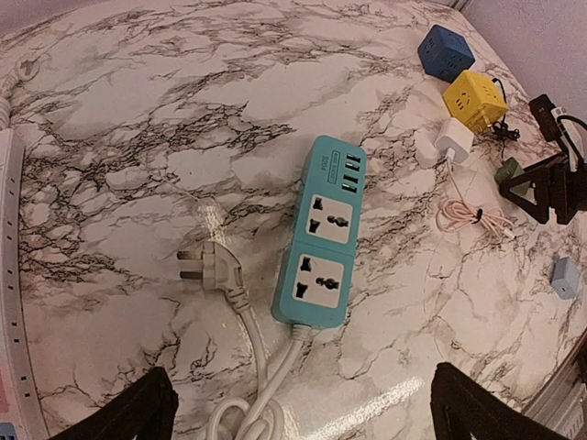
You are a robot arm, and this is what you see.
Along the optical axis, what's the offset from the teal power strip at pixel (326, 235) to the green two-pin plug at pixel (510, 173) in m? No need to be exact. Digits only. 0.10
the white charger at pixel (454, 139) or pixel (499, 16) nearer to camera white charger at pixel (454, 139)
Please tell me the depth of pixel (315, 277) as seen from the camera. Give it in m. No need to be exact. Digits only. 0.22
